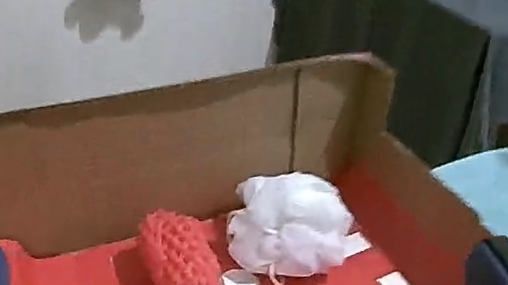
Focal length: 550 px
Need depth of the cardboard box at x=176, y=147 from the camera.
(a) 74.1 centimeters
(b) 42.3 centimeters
(b)
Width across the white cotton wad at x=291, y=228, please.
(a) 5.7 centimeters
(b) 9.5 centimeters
(b)
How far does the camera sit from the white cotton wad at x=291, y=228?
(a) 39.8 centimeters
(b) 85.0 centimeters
(a)
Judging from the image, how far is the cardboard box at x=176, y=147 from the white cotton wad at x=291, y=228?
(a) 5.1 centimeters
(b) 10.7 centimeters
(b)
